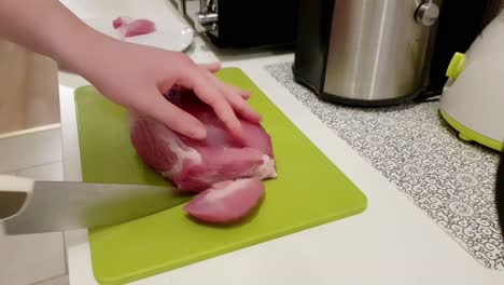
- Can the hand, opened 10 inches, get around the raw pork meat at pixel (208,160)?
- Yep
- For the thin meat slice at pixel (226,201), is its width over 0.66 inches?
- Yep
- What is the longest dimension of the thin meat slice at pixel (226,201)? I need it in inches. Roughly is fine.
- 3 inches end to end.
- Which is nearer in depth, the thin meat slice at pixel (226,201) or the piece of meat on plate at pixel (134,26)?
- The thin meat slice sits closer.
